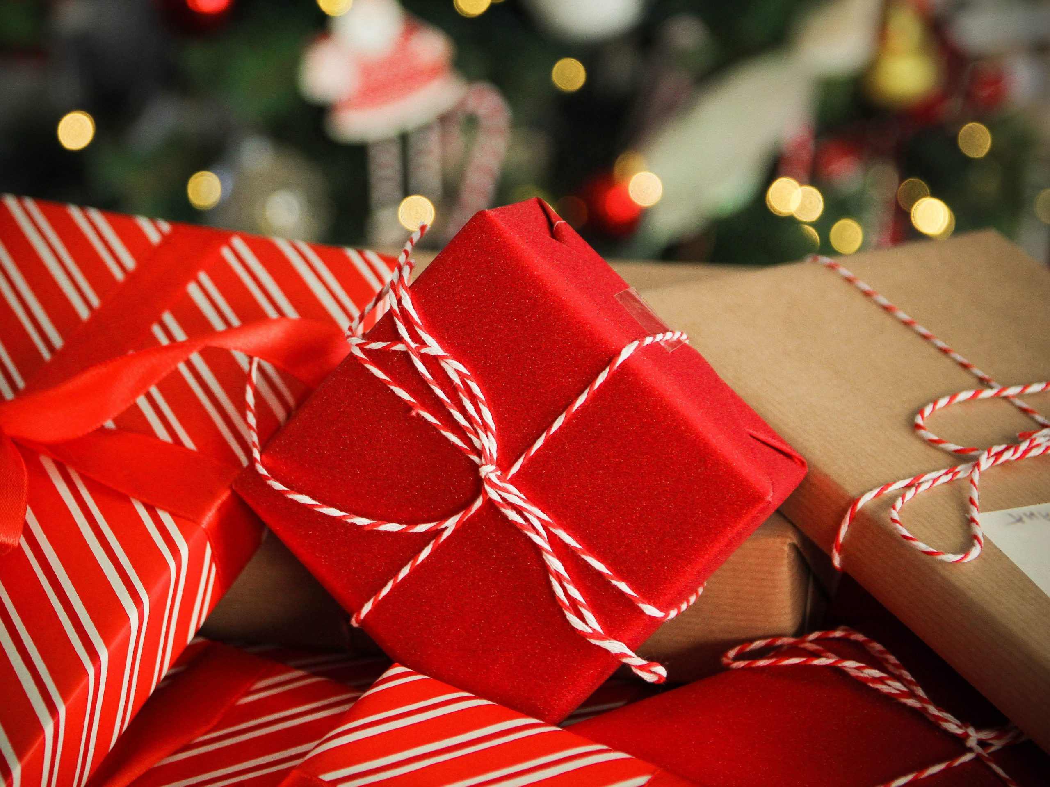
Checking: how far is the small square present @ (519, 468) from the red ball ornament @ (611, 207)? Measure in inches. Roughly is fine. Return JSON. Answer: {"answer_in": 13}
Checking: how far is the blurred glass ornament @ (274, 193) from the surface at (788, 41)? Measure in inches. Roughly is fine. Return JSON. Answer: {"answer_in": 11}
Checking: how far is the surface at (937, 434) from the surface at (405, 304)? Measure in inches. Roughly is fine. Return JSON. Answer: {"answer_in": 7}
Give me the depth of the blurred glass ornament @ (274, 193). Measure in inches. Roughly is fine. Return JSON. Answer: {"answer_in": 24}
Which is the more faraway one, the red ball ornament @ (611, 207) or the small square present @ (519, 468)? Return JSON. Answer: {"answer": "red ball ornament"}
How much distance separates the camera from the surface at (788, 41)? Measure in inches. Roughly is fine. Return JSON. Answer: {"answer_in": 23}
